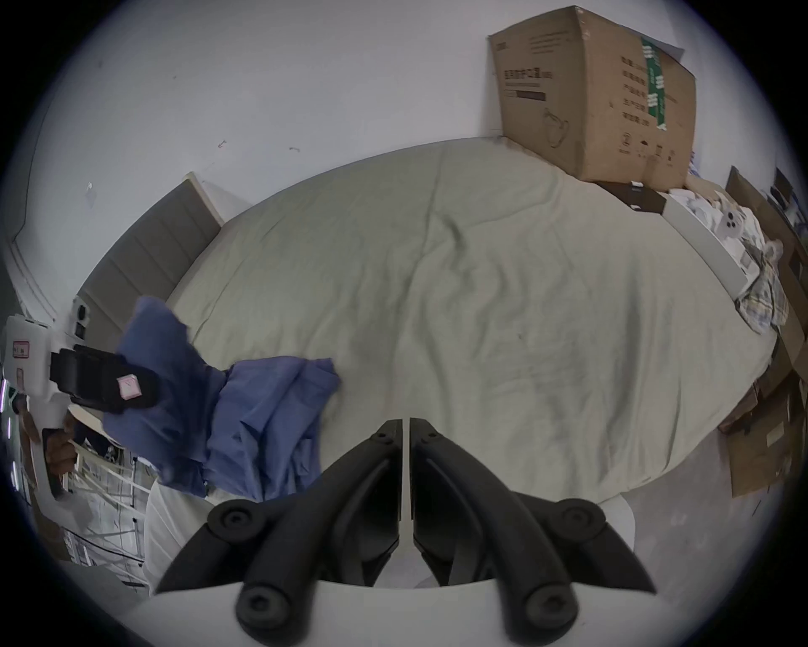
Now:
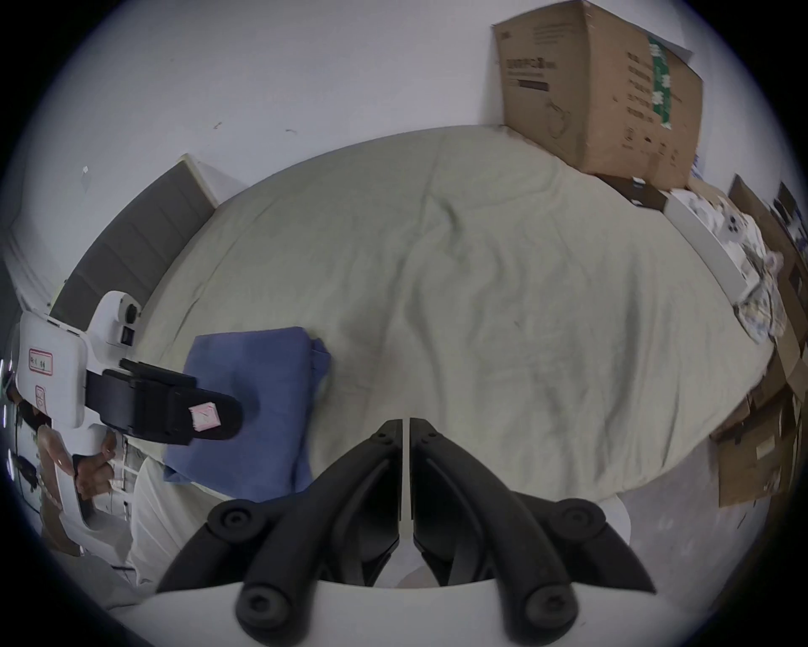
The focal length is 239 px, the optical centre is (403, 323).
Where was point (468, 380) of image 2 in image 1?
[473, 394]
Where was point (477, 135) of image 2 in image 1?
[476, 147]
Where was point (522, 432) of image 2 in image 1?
[527, 441]
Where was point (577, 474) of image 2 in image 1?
[580, 477]
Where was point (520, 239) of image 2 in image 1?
[521, 253]
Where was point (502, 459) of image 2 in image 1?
[508, 467]
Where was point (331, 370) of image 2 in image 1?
[341, 388]
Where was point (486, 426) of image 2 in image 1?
[492, 436]
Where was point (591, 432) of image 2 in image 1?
[594, 439]
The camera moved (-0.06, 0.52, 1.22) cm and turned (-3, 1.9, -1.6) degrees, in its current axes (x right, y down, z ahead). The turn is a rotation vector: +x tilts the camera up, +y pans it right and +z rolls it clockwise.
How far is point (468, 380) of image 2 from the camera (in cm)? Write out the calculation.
Same point in image 1: (473, 394)
Lens distortion: small
Without the rotation = (473, 394) rotated by (3, -1.9, 1.6) degrees = (462, 382)
Shift in x = 462 - 468 = -6 px, too small to triangulate
Depth by eye ≈ 20.9 cm
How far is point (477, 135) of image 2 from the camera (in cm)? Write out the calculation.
Same point in image 1: (476, 147)
Lens distortion: too large to triangulate
Depth by eye ≈ 64.7 cm
